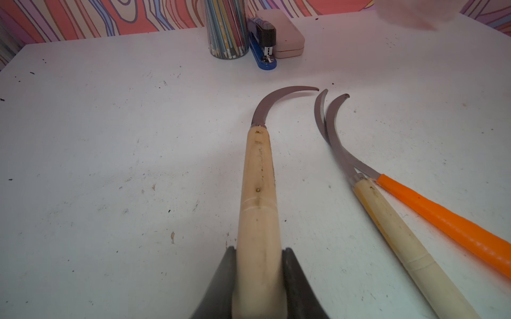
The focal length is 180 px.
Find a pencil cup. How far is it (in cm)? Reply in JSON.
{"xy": [226, 29], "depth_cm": 32.7}
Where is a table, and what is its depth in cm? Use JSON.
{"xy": [111, 138], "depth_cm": 25.1}
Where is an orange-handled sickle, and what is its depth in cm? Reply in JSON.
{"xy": [447, 221], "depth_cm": 17.7}
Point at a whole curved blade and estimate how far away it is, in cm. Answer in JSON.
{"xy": [276, 96], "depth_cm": 29.7}
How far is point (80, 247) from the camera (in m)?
0.177
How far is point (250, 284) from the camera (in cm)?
6.9
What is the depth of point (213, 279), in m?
0.064
